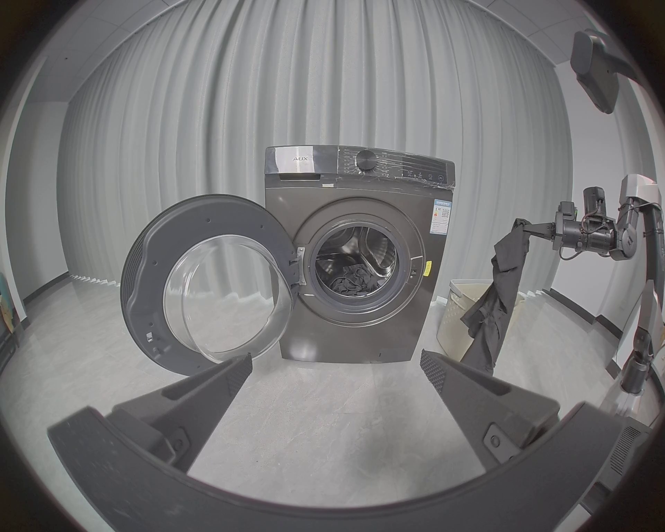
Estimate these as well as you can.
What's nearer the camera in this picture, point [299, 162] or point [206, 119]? point [299, 162]
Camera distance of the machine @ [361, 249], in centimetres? 85.9 cm
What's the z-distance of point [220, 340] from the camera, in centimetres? 38.4 cm
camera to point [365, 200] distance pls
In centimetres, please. 51.4 cm
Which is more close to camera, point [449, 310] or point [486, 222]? point [449, 310]
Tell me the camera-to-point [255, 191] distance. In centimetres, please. 98.2 cm
